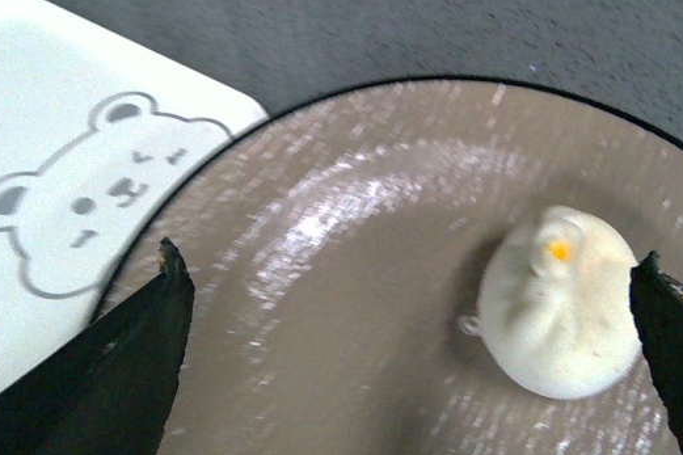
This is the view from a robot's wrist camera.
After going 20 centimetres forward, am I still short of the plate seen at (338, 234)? no
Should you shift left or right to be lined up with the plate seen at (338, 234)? left
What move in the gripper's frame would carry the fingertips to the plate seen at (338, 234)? left 1.7 centimetres, then down 4.8 centimetres, then forward 8.0 centimetres
